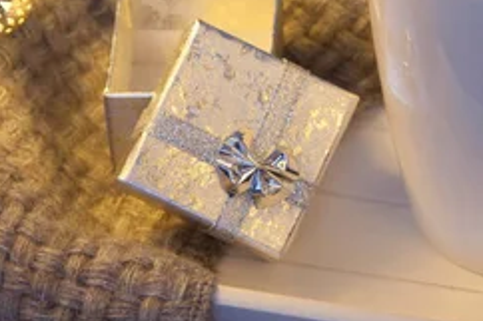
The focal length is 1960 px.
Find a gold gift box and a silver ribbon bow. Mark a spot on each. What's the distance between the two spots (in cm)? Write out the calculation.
Gold gift box: at (238, 140), depth ≈ 54.4 cm
Silver ribbon bow: at (254, 172), depth ≈ 54.1 cm
Offset across the image ≈ 1.0 cm
Depth offset = 54.4 - 54.1 = 0.3 cm
Distance = √(offset across the image² + depth offset²) = √(1.0² + 0.3²) = 1.0 cm
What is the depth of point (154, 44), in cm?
59.3
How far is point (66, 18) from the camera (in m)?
0.588
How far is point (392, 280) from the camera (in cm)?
55.1
